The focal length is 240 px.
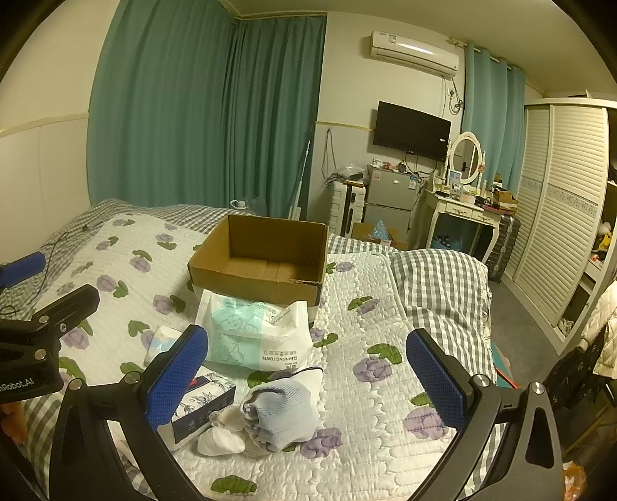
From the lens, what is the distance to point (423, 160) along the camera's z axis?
1.934 metres

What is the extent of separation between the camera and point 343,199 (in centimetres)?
184.1

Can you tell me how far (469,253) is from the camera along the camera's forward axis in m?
2.106

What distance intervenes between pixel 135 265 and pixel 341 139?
6.809 feet

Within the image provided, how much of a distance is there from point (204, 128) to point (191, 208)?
1461 millimetres

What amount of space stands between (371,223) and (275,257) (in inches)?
60.47

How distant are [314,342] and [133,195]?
1.426 metres

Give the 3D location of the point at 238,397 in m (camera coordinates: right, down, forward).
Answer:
(-0.092, 0.186, 0.269)

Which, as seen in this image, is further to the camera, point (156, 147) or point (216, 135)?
point (216, 135)

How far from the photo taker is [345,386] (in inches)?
10.15

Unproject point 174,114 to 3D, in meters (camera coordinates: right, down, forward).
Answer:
(-0.953, -1.037, 1.286)

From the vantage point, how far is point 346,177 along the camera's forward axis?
1794 mm

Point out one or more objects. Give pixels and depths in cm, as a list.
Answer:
- fridge [390, 200]: 182.6 cm
- white quilt [370, 339]: 32.0 cm
- floral tissue pack [204, 401]: 19.5 cm
- small blue tissue packet [160, 342]: 29.1 cm
- grey checked sheet [440, 285]: 40.3 cm

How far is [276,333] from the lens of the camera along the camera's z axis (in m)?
0.299

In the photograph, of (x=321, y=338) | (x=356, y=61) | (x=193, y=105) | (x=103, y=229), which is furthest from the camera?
(x=356, y=61)

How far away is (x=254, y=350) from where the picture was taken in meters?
0.288

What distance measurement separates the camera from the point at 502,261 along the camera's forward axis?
1766 mm

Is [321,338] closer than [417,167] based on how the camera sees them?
Yes
